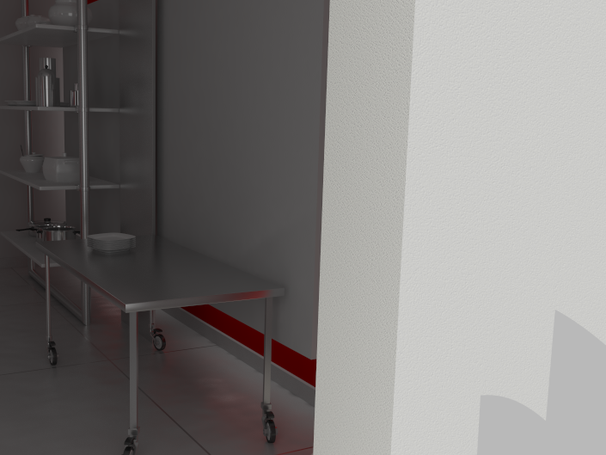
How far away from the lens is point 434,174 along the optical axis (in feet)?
5.22

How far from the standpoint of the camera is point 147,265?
3664 mm

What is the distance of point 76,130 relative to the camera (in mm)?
6140

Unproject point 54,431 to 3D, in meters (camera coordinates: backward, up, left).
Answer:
(-3.34, -0.91, 1.11)

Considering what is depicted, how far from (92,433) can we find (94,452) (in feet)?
0.68

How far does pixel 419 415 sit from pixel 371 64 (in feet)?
2.50

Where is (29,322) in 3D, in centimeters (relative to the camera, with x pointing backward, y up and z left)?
(-502, -64, 183)

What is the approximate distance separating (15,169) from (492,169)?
521cm

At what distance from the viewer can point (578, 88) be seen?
70.1 inches

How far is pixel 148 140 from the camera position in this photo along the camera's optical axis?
179 inches

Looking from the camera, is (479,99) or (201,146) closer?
(479,99)

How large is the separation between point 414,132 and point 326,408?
716mm

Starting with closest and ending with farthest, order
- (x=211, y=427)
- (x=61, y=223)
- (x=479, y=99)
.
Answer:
1. (x=479, y=99)
2. (x=211, y=427)
3. (x=61, y=223)

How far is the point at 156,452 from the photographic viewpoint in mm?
3174

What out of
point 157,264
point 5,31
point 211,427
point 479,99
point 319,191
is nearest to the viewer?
point 479,99

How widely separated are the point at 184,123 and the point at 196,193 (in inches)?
16.4

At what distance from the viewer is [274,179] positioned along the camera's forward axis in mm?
3413

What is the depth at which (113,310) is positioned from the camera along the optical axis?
5402 millimetres

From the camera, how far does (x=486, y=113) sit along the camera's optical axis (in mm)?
1642

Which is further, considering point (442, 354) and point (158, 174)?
point (158, 174)

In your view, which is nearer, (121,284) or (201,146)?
(121,284)

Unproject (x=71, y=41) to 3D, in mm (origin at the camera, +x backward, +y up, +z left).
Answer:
(-5628, 1386, 1725)

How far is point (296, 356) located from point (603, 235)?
224cm
